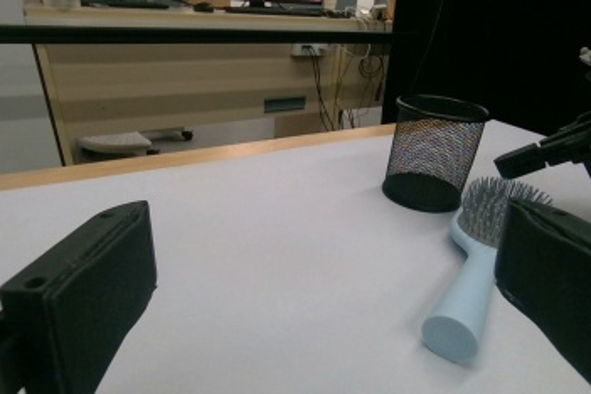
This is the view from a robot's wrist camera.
grip width for the cup near (441, 120) (millimetres) = 76
nearest to cam (the brush handle|the cup near (441, 120)) = brush handle
true length of the cup near (441, 120) (millimetres) = 122
